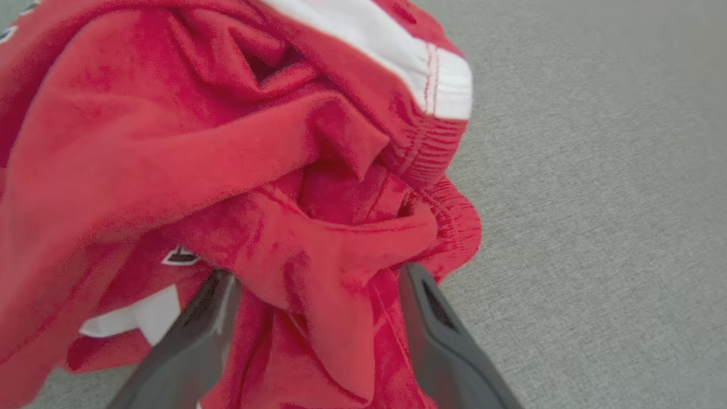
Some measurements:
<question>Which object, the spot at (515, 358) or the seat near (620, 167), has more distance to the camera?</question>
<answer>The farther one is the seat near (620, 167).</answer>
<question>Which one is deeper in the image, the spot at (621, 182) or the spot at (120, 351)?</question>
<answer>The spot at (621, 182) is further away.</answer>
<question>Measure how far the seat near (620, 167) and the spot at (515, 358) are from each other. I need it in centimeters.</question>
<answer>About 14.8 cm.</answer>
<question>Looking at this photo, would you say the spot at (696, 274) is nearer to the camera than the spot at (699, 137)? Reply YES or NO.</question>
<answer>YES</answer>
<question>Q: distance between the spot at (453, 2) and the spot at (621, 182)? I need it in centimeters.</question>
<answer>About 16.7 cm apart.</answer>
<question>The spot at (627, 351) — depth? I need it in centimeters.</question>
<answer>I'd say 18.8 cm.</answer>
